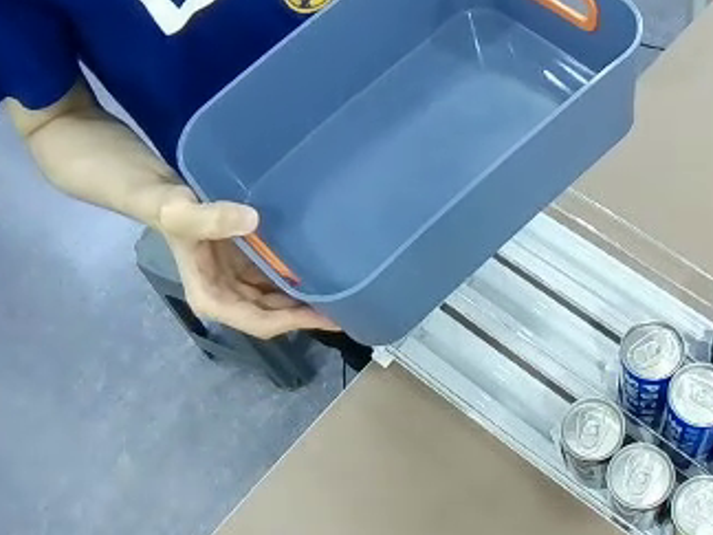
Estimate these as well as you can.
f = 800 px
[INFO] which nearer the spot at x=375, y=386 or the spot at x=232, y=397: spot at x=375, y=386
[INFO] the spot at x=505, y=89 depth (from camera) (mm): 593
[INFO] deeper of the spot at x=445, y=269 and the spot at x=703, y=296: spot at x=703, y=296
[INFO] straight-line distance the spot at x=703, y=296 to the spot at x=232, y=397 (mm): 1332
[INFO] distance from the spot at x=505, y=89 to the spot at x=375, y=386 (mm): 335
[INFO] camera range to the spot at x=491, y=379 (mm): 750
